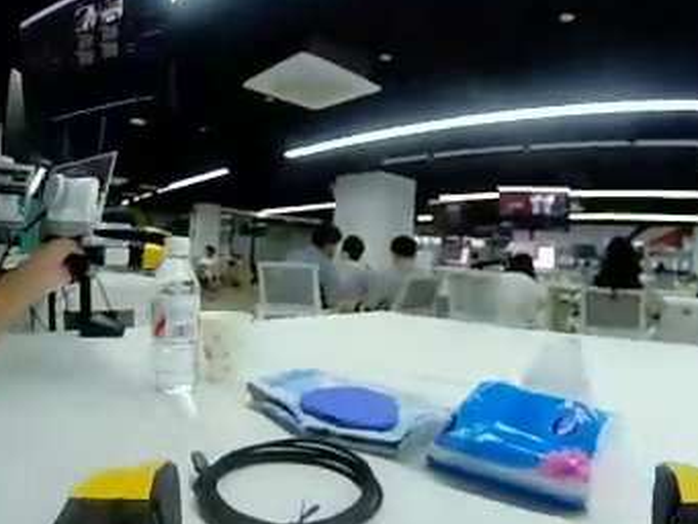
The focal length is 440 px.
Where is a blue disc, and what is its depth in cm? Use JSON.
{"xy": [357, 408], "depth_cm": 42.2}
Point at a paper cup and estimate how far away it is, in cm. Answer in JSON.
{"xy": [226, 330], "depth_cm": 50.6}
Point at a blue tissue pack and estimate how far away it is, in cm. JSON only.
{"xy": [520, 443], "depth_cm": 30.1}
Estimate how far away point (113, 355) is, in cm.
57.0
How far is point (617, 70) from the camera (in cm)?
311.7
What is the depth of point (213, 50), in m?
3.168
